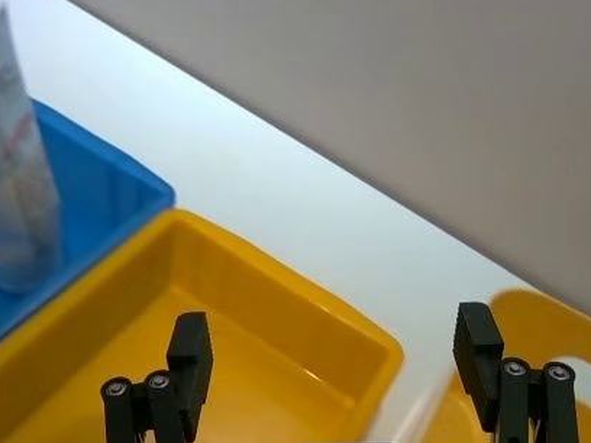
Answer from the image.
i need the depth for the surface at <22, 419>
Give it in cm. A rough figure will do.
32 cm
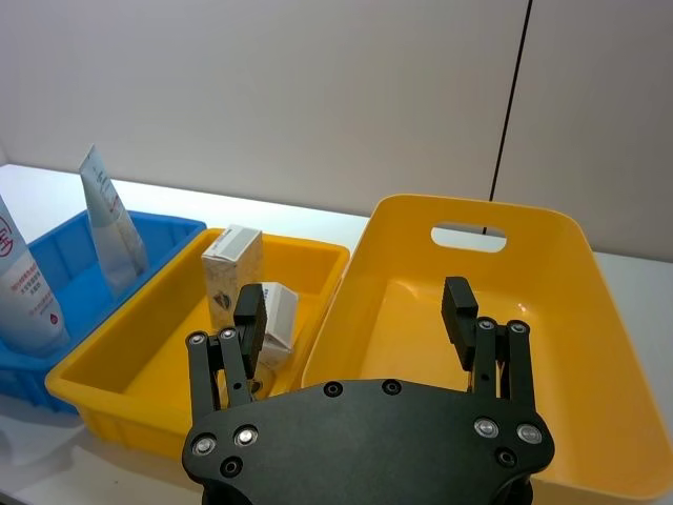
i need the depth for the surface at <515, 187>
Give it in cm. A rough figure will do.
55 cm
